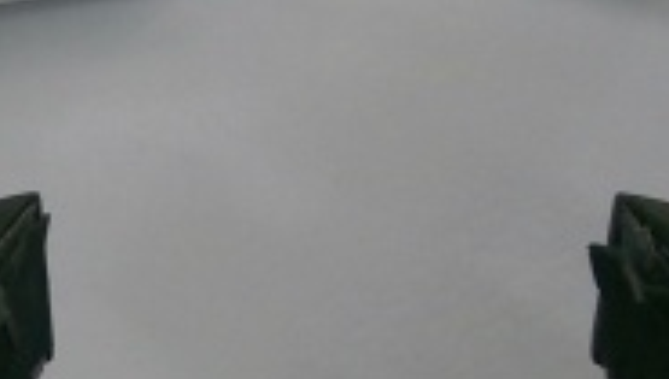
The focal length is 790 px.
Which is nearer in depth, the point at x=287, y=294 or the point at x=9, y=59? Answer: The point at x=287, y=294, by the look of it.
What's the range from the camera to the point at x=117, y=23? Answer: Roughly 22.8 centimeters.
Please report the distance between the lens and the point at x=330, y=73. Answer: I'd say 21.1 centimeters.
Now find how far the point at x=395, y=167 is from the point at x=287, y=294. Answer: approx 4.1 centimeters
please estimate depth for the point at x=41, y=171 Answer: It's roughly 20.5 centimeters from the lens.
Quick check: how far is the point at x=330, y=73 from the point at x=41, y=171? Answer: About 8.2 centimeters apart.
